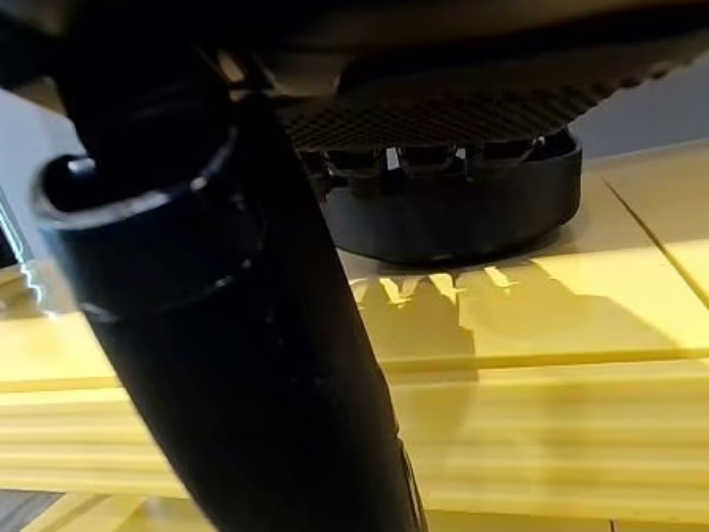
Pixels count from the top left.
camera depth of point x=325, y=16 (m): 0.049
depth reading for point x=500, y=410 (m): 0.109
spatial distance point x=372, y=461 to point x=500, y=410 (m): 0.054
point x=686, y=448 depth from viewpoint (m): 0.104
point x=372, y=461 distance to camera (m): 0.067
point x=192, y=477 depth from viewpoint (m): 0.064
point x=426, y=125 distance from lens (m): 0.081
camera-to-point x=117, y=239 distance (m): 0.050
